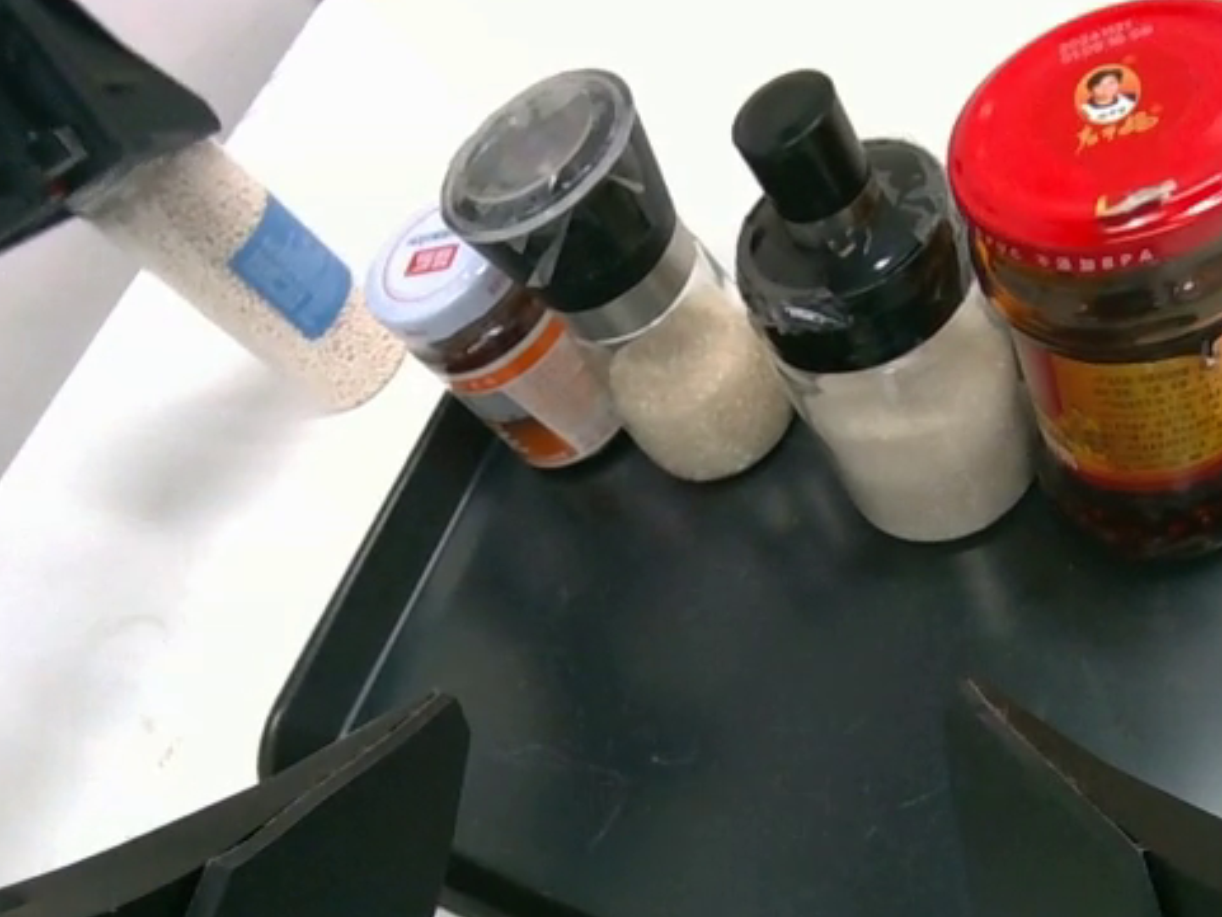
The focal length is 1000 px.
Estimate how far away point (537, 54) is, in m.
0.561
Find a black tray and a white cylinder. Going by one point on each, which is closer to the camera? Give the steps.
Black tray: pixel (699, 674), depth ≈ 33.2 cm
White cylinder: pixel (204, 227), depth ≈ 39.2 cm
Compare the depths: 33.2 < 39.2
Closer: black tray
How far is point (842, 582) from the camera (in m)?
0.325
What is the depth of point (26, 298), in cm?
65.8
